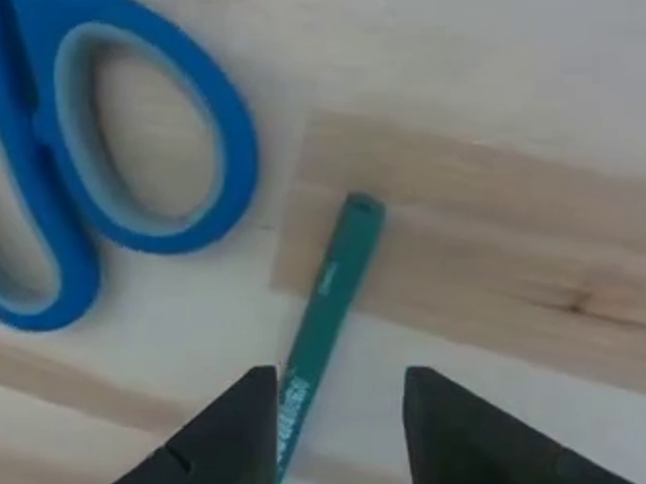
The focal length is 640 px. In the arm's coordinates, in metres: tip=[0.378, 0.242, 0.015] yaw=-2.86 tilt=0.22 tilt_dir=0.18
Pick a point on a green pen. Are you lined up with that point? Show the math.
Green pen: at (323, 319)
Where the gripper would land: (360, 336)
Error right in the picture ≈ -0.008 m
Error up in the picture ≈ 0.004 m
Picture right, in the arm's axes = (cos(yaw), sin(yaw)) = (cos(-2.86), sin(-2.86)) = (-0.961, -0.278)
Picture up, in the arm's axes = (-sin(yaw), cos(yaw)) = (0.278, -0.961)
Move = error right × picture right + error up × picture up = -0.008 × (-0.961, -0.278) + 0.004 × (0.278, -0.961) = (0.009, -0.002) m
Target = tip + move = (0.378, 0.242) + (0.009, -0.002) = (0.387, 0.240) m
Length of the move = √(0.009² + (-0.002)²) = 0.009 m
Lined up (within 0.02 m)? 0.009 < 0.02, so yes
